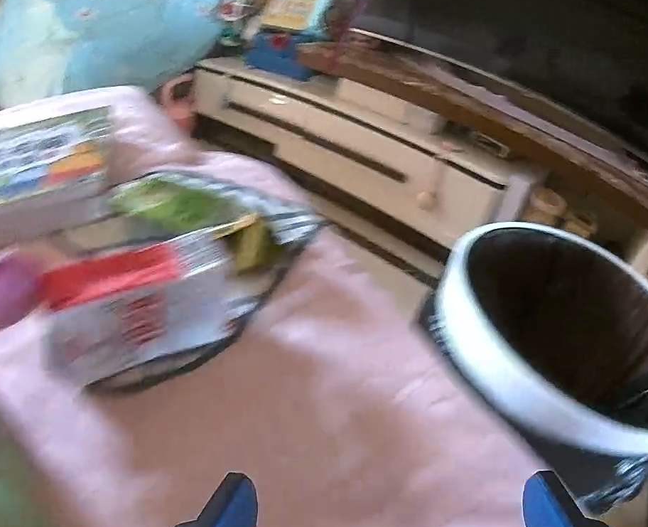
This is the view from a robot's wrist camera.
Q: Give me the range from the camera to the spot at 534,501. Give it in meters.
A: 0.087 m
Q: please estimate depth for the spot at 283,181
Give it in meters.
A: 0.339 m
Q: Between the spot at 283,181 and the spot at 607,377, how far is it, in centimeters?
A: 30.8 cm
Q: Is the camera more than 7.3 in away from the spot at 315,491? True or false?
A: false
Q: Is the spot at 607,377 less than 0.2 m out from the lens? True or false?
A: false
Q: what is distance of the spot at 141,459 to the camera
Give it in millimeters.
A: 147 mm
